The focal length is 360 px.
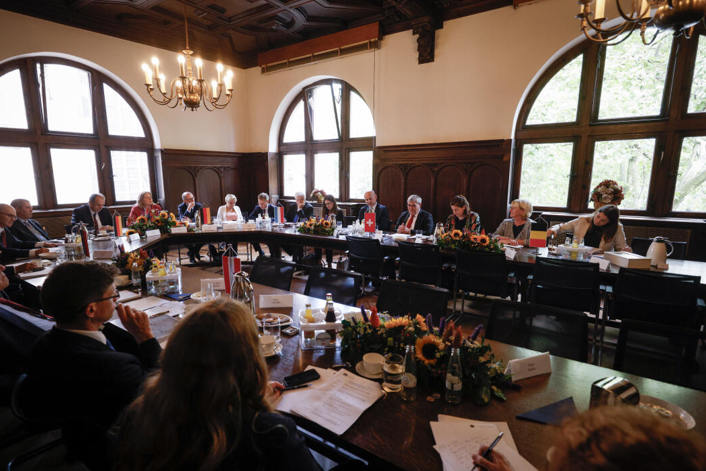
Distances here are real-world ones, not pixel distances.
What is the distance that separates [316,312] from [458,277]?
2.25m

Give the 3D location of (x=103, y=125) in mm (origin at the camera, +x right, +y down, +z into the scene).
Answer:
(-4626, -2026, 6398)

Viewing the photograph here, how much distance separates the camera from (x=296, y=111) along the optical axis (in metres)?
8.20

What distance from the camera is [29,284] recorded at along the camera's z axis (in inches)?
104

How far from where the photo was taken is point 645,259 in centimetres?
309

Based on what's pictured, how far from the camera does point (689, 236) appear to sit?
487 cm

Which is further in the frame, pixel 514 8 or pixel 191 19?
pixel 191 19

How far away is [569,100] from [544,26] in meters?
1.12

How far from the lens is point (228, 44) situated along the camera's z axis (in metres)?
7.77

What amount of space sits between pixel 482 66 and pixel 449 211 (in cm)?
236

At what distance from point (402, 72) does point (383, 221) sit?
279cm

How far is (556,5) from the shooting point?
5.15 meters

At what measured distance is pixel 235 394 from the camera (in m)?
0.81

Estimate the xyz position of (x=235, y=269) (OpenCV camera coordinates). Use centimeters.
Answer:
(-70, 20, 207)

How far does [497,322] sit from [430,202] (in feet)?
15.4

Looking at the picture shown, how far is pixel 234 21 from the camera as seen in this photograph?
20.9 ft

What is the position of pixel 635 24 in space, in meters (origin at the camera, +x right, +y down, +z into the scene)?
(2.14, -1.60, 2.85)

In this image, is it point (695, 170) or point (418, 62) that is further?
point (418, 62)

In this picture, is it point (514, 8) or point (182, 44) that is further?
point (182, 44)

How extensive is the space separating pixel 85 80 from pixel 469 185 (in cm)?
698

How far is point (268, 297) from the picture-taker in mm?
2319

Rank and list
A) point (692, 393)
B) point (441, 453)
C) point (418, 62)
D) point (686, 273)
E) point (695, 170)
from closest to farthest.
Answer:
point (441, 453) → point (692, 393) → point (686, 273) → point (695, 170) → point (418, 62)

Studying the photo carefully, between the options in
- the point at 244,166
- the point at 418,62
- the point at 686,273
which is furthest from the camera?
the point at 244,166
